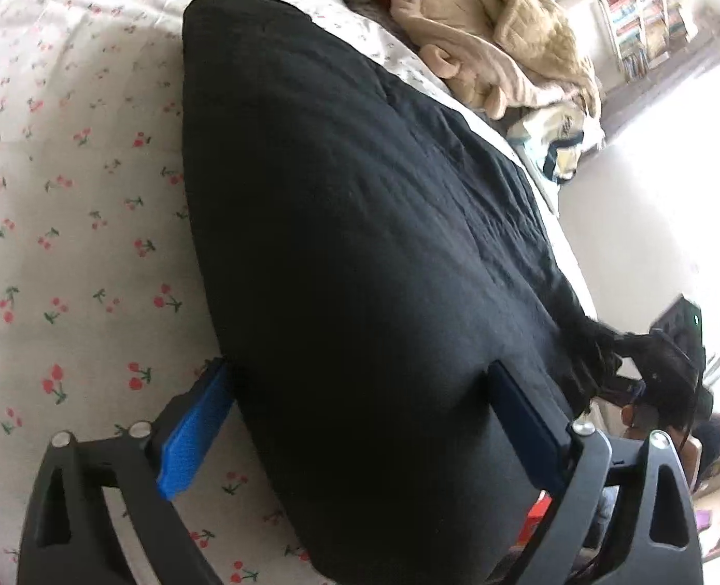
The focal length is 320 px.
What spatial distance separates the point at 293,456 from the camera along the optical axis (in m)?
0.102

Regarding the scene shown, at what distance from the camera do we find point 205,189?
0.396 ft

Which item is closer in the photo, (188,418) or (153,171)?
(188,418)

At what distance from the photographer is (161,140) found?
0.452 feet

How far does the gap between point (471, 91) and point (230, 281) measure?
22.73 inches

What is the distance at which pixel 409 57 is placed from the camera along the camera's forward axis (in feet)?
1.506

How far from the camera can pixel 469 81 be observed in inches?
18.53

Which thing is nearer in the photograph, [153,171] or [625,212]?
[153,171]

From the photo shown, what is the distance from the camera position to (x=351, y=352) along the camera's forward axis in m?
0.099

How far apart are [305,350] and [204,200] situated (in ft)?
0.257

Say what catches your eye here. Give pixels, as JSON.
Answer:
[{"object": "large black quilted garment", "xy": [362, 239]}, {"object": "bookshelf", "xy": [637, 16]}]

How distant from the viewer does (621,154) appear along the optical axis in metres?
1.394

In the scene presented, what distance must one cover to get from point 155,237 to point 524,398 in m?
0.165

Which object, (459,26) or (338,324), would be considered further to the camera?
(459,26)

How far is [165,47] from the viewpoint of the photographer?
15.4 centimetres

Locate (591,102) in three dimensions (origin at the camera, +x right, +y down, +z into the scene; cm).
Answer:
(72.6, -58.7, 66.4)

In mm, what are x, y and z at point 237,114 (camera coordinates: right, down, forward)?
(-55, -79, 119)

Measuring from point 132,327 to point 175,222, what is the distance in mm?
57
